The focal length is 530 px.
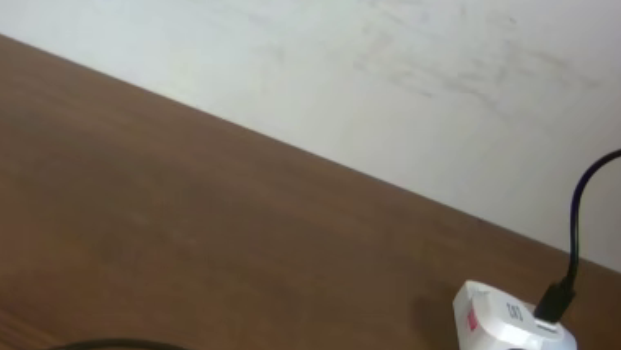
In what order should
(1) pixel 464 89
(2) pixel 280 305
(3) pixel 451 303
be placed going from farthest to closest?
1. (1) pixel 464 89
2. (3) pixel 451 303
3. (2) pixel 280 305

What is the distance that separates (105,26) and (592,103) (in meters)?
0.538

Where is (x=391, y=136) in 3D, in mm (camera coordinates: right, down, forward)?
(90, -44, 621)

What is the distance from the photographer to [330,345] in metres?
0.366

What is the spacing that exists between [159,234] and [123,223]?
2.9cm

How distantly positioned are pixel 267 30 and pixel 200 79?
99 millimetres

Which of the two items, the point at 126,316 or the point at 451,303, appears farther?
the point at 451,303

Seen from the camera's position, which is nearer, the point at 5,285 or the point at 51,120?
the point at 5,285

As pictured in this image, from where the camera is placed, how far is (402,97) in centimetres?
60.0

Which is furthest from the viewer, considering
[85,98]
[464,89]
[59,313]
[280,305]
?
[464,89]

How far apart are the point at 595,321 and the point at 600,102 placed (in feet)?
0.719

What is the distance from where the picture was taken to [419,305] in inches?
17.72

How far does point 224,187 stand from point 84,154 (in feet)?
0.433

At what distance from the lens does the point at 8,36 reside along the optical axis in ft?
2.025

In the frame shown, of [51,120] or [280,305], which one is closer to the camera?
[280,305]

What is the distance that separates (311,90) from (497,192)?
9.52 inches

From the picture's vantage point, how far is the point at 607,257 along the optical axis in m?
0.655

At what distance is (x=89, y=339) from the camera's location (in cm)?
29.1

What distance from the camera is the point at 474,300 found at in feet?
1.268

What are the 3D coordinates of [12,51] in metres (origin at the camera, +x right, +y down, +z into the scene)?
(-0.353, -0.147, 0.588)

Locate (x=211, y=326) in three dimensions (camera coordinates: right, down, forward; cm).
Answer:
(-6.5, 9.8, 33.9)

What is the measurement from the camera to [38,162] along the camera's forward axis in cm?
42.0

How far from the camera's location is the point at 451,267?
1.716ft
